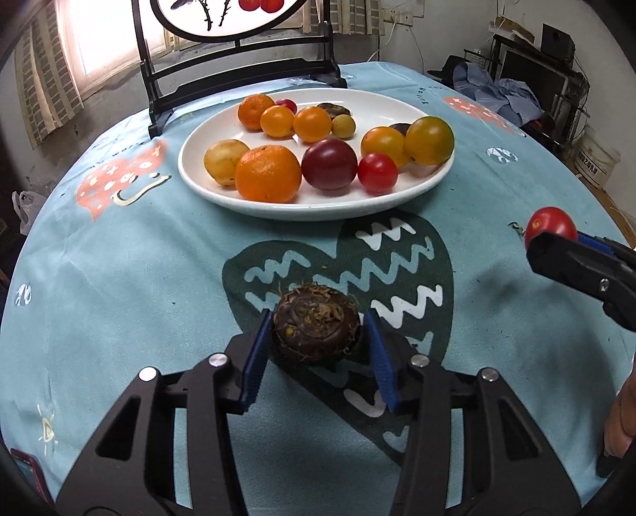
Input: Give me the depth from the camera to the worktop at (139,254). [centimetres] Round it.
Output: Roughly 15 centimetres.
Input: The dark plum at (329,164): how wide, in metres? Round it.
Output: Somewhere near 0.04 metres.
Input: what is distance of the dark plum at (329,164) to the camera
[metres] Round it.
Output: Close to 0.15 metres.
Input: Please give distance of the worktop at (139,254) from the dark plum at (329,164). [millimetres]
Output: Around 158 millimetres, point to point.
